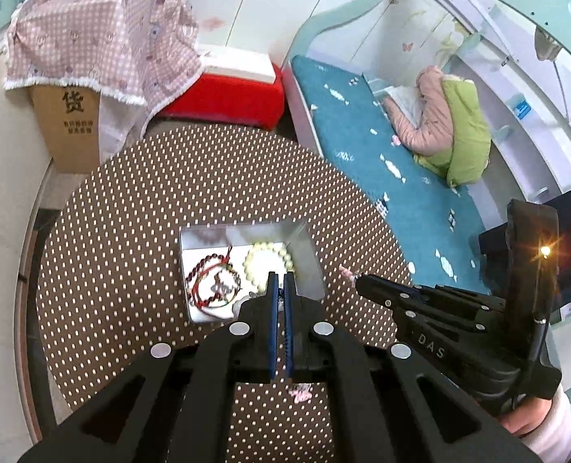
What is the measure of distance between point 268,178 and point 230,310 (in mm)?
209

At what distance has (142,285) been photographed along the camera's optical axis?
249 mm

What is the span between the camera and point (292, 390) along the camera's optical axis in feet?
0.842

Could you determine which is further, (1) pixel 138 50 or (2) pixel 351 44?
(2) pixel 351 44

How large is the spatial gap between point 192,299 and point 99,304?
0.374 ft

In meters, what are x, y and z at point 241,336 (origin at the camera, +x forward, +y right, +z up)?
(0.075, -0.014, -0.034)

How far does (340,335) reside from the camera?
7.5 cm

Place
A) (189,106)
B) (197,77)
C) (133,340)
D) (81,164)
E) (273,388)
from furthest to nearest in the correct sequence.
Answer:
(189,106)
(197,77)
(81,164)
(273,388)
(133,340)

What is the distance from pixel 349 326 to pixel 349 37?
1576 mm

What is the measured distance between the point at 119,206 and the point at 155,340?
0.573 feet

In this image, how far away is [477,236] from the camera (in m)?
1.164

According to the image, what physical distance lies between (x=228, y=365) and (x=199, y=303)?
220 mm

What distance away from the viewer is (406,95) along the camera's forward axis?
46.37 inches

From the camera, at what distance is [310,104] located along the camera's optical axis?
3.457 ft

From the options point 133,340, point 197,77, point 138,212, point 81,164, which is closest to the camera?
point 133,340

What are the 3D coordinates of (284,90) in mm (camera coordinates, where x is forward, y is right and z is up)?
(1290, -3, 817)

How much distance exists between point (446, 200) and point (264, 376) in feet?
4.644

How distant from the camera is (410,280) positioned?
0.406 m

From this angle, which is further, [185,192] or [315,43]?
[315,43]

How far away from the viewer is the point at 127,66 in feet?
1.634

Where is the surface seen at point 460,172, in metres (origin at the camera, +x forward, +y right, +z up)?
(1.097, 0.958, 0.307)

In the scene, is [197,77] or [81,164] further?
[197,77]

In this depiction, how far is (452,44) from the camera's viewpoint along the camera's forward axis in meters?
1.126
